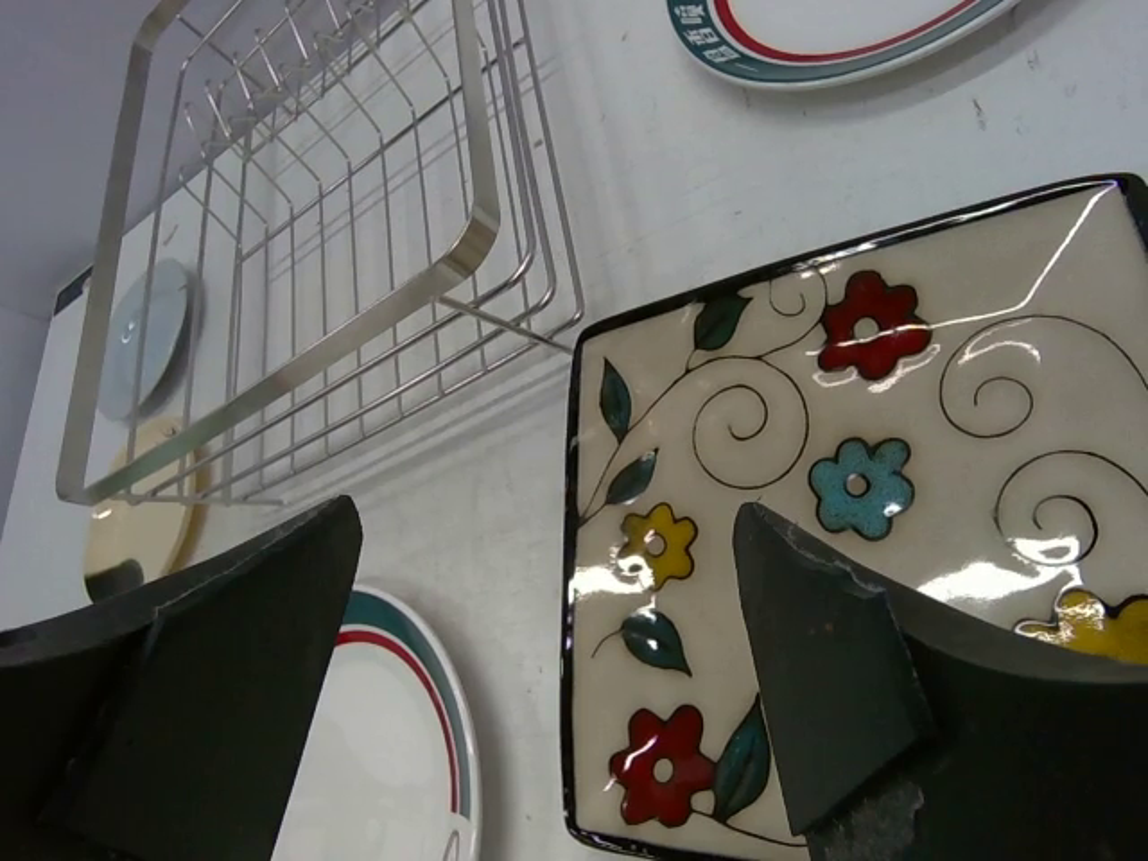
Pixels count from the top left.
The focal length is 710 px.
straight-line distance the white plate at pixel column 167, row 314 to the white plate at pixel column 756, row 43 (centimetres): 53.7
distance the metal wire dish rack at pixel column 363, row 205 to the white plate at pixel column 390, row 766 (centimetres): 36.5
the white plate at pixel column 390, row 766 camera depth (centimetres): 33.7
